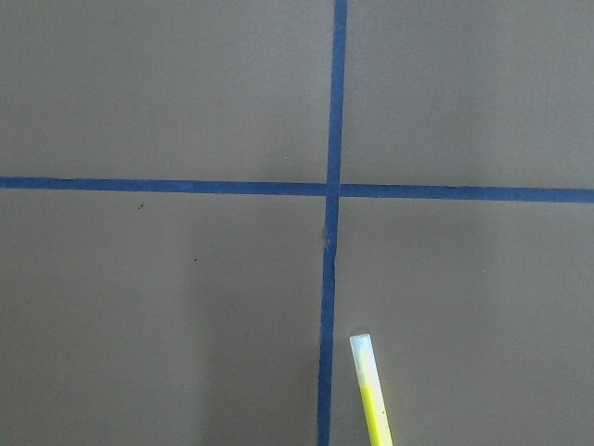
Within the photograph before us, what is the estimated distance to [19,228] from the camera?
37.2 cm

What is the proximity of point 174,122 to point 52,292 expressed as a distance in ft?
0.586

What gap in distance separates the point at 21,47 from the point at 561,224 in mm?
472

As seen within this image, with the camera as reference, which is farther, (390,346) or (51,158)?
(51,158)

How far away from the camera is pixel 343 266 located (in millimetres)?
336

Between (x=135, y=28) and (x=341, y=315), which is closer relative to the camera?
(x=341, y=315)

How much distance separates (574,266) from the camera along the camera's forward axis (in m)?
0.315

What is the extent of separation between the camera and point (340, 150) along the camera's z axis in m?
0.340

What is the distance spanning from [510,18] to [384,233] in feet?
0.628

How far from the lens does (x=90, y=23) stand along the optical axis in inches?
14.66

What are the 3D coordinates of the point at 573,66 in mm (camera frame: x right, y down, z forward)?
(207, -117, 321)

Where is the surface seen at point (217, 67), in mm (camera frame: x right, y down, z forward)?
(-67, -128, 356)

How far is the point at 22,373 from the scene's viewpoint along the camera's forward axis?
364mm

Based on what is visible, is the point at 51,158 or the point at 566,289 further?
the point at 51,158

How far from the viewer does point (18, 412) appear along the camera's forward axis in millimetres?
363

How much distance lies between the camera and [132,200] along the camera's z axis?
14.17 inches

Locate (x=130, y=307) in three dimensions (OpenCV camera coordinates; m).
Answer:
(-0.139, 0.071, 0.356)

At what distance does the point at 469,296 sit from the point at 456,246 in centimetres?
3.9

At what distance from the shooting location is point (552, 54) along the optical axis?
324 mm

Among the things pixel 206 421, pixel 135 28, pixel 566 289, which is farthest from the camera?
pixel 135 28

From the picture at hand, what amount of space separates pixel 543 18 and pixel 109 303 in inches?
16.22

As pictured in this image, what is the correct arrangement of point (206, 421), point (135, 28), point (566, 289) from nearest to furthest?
point (566, 289), point (206, 421), point (135, 28)

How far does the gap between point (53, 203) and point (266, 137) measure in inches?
7.63
